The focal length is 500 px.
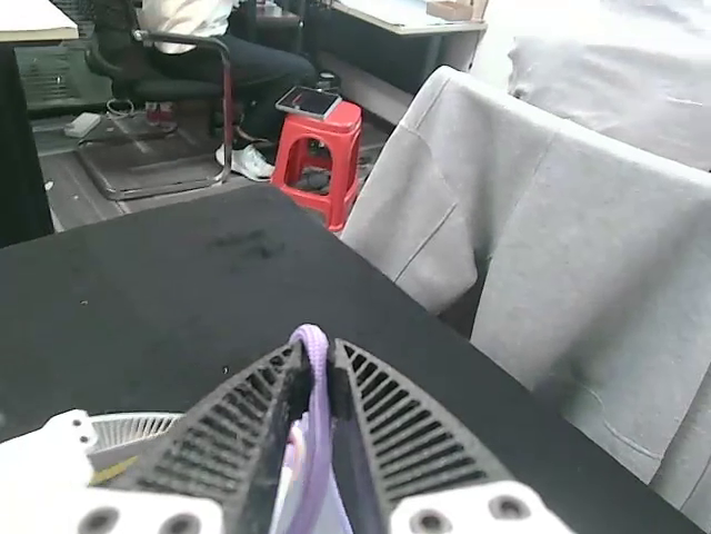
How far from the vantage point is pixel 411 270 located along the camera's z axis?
2.609 feet

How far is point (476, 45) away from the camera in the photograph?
8.072 ft

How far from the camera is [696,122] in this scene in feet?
2.396

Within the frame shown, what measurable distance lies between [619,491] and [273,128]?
200.7 centimetres

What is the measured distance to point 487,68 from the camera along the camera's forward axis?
2.403 m

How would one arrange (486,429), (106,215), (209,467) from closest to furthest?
(209,467)
(486,429)
(106,215)

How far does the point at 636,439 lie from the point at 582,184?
331 millimetres

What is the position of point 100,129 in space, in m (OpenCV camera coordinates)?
(-1.173, -0.627, 2.391)

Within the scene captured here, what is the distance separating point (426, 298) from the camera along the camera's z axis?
0.789 meters

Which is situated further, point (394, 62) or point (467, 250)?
point (394, 62)

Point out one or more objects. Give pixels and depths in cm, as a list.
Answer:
- pouch (320, 426): 13.5 cm

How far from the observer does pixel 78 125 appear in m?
2.365

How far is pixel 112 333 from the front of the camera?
56.2 centimetres

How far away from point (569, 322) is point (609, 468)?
0.652 ft

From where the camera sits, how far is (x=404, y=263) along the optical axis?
80.2 cm

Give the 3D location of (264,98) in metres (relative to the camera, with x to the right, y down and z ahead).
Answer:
(-0.351, -0.695, 2.138)

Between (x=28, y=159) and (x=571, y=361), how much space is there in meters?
1.288

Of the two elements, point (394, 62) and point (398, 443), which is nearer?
point (398, 443)
